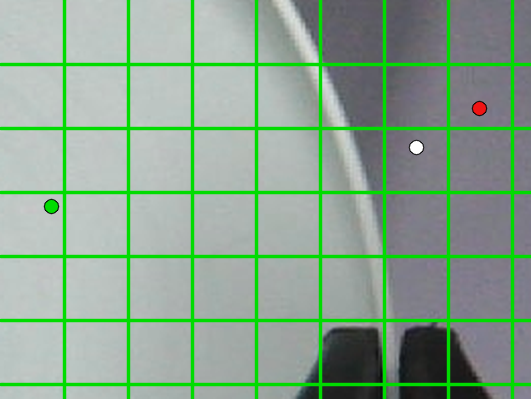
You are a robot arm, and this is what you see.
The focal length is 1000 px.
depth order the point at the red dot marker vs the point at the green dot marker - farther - The point at the red dot marker
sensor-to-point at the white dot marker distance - 1.542 m
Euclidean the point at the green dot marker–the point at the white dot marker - 1.392 m
